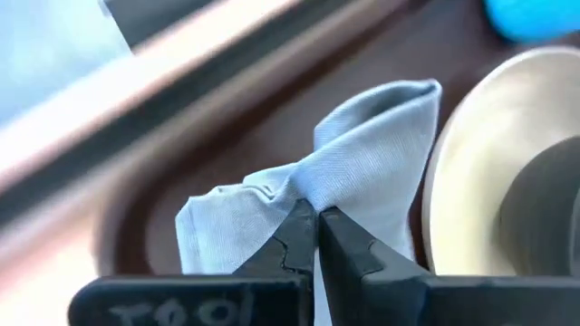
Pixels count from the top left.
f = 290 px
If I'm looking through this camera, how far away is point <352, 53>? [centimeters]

About 21.7 centimeters

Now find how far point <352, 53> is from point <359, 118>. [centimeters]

About 11.8 centimeters

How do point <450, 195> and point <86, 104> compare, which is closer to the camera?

Point <86, 104>

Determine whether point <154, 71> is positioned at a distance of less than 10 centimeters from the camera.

No

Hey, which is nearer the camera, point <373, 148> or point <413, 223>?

Point <373, 148>

